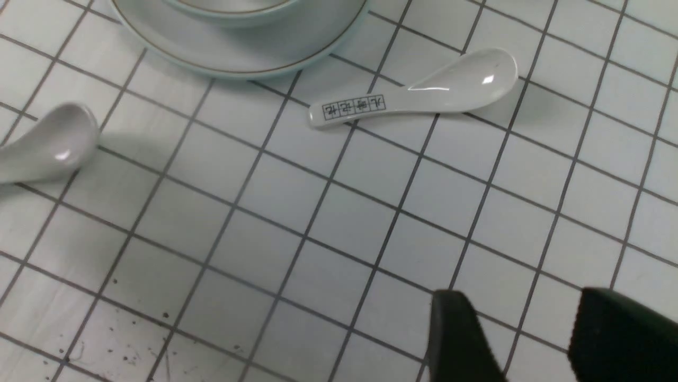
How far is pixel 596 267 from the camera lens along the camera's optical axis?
311 millimetres

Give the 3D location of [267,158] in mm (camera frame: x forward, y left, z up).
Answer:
(308, 53, 26)

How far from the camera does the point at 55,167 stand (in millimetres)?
295

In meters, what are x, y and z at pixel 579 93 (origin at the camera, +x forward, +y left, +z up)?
(0.336, -0.160, 0.074)

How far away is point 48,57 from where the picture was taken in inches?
12.18

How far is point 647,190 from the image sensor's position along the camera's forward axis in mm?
326

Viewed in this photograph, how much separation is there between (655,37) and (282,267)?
31.4 cm

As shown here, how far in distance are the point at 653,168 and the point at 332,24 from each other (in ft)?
0.782

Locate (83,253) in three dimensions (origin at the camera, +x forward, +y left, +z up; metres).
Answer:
(0.287, 0.158, -0.032)

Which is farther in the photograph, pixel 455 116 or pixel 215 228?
pixel 455 116

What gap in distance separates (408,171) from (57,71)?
0.233m

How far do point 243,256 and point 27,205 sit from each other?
0.433 feet

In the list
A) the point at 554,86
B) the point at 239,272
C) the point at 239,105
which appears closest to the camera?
the point at 239,272

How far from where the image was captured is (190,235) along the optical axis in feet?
0.965

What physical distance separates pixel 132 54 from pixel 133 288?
15.1 centimetres

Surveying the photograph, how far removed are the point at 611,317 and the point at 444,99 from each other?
231 mm

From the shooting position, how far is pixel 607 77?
0.341 metres

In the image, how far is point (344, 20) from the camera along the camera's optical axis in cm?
31.8

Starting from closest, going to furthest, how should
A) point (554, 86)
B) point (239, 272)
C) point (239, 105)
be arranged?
point (239, 272) < point (239, 105) < point (554, 86)

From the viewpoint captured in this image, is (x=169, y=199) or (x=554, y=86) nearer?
(x=169, y=199)

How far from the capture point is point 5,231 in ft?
0.937

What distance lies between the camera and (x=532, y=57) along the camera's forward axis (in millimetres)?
339

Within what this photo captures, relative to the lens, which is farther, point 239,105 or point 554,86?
point 554,86
